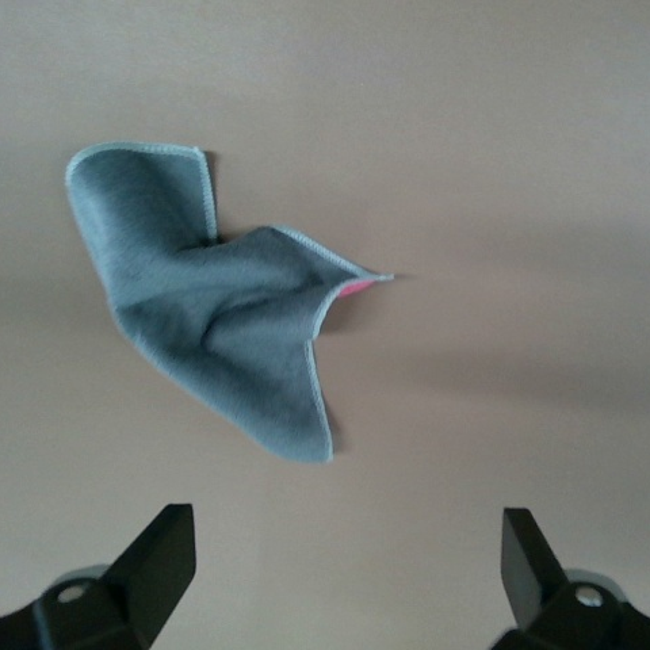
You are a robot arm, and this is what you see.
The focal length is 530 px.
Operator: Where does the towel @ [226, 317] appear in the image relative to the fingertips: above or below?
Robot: above
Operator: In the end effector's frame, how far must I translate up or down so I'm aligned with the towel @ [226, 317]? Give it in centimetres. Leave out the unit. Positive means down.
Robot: -4
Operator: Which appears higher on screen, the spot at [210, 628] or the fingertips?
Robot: the fingertips
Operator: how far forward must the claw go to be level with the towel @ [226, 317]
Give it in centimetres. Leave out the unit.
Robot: 20
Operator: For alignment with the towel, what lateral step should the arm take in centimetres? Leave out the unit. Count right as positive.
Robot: -10
